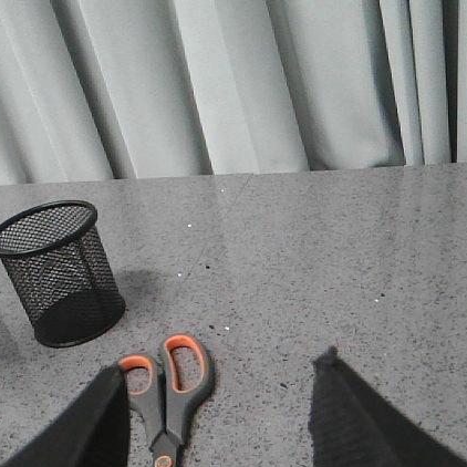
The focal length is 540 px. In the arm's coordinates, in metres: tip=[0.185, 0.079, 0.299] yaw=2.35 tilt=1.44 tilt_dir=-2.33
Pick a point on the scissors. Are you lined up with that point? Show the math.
Scissors: pixel (167, 406)
Spot straight below the gripper: below the image
Error right in the image ≈ -0.076 m
Error up in the image ≈ 0.186 m
Image right, in the arm's axes = (cos(yaw), sin(yaw)) = (cos(2.35), sin(2.35)) = (-0.703, 0.711)
Image up, in the arm's axes = (-sin(yaw), cos(yaw)) = (-0.711, -0.703)
Move = error right × image right + error up × image up = -0.076 × (-0.703, 0.711) + 0.186 × (-0.711, -0.703) = (-0.079, -0.185) m
Goal = tip + move = (0.185, 0.079) + (-0.079, -0.185) = (0.106, -0.106) m
Distance to move = √((-0.079)² + (-0.185)²) = 0.201 m
Lined up (within 0.02 m)? 0.201 ≥ 0.02, so no
